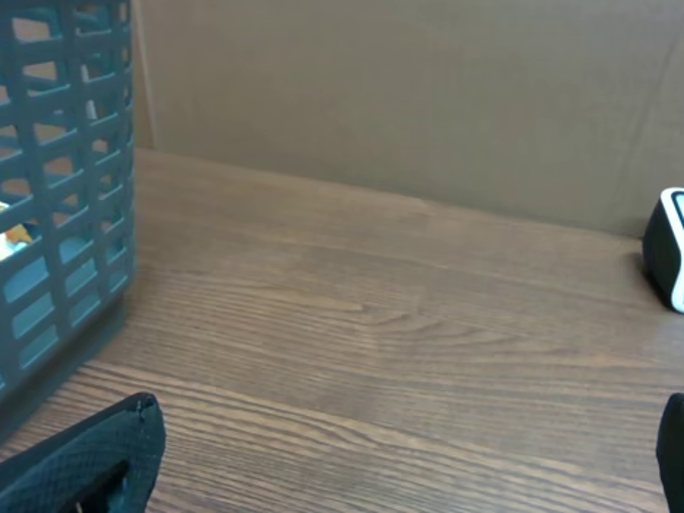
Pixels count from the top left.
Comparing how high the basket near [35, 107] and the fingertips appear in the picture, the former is higher.
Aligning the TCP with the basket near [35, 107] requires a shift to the left.
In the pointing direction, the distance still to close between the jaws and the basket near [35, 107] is 6.0 in.
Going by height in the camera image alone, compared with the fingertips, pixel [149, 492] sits lower.
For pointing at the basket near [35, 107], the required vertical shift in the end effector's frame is up.
